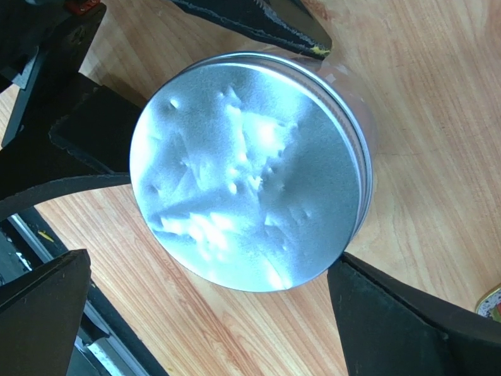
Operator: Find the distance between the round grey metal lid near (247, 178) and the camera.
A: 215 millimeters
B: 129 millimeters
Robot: B
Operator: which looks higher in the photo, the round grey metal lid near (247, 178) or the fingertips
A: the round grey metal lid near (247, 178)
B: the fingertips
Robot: A
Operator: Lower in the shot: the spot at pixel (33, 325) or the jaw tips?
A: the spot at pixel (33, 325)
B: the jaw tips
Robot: A
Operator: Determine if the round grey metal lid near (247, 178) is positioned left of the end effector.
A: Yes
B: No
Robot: B
